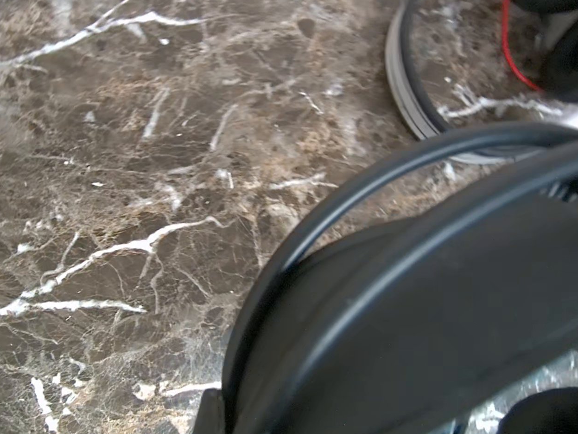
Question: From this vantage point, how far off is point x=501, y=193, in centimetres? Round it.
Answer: Maybe 7 cm.

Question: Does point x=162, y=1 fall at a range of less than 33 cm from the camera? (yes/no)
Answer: yes

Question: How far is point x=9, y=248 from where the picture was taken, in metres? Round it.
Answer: Somewhere near 0.20 m.

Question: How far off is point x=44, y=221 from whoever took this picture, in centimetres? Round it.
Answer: 20 cm from the camera.

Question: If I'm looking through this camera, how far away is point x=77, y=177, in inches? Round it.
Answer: That's 8 in.

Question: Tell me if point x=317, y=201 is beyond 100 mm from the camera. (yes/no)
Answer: yes

